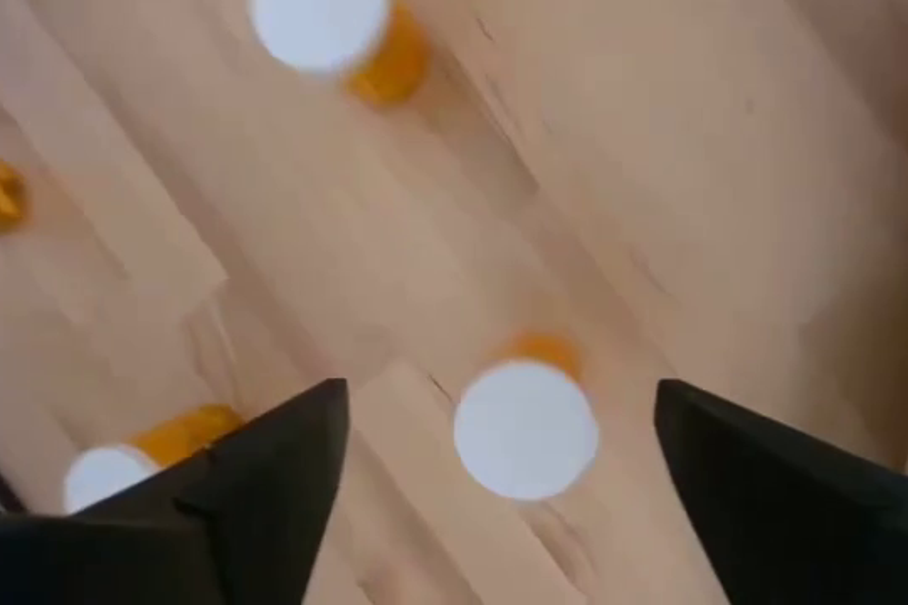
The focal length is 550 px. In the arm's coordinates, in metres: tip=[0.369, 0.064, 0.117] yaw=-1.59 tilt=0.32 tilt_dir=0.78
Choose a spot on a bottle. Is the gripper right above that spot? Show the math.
Bottle: pixel (350, 42)
Where the gripper would land: (550, 311)
Error right in the image ≈ -0.058 m
Error up in the image ≈ 0.090 m
Image right, in the arm's axes = (cos(yaw), sin(yaw)) = (cos(-1.59), sin(-1.59)) = (-0.019, -1.000)
Image up, in the arm's axes = (-sin(yaw), cos(yaw)) = (1.000, -0.019)
Move = error right · image right + error up · image up = -0.058 · (-0.019, -1.000) + 0.090 · (1.000, -0.019) = (0.091, 0.056) m
Target = tip + move = (0.369, 0.064) + (0.091, 0.056) = (0.460, 0.120) m
Distance to move = √(0.091² + 0.056²) = 0.107 m
Lined up (within 0.02 m)? 0.107 ≥ 0.02, so no
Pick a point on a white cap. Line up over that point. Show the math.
White cap: pixel (525, 429)
Where the gripper would land: (550, 311)
Error right in the image ≈ -0.002 m
Error up in the image ≈ -0.028 m
Image right, in the arm's axes = (cos(yaw), sin(yaw)) = (cos(-1.59), sin(-1.59)) = (-0.019, -1.000)
Image up, in the arm's axes = (-sin(yaw), cos(yaw)) = (1.000, -0.019)
Move = error right · image right + error up · image up = -0.002 · (-0.019, -1.000) + (-0.028) · (1.000, -0.019) = (-0.028, 0.003) m
Target = tip + move = (0.369, 0.064) + (-0.028, 0.003) = (0.341, 0.067) m
Distance to move = √((-0.028)² + 0.003²) = 0.028 m
Lined up already (within 0.02 m)? 0.028 ≥ 0.02, so no
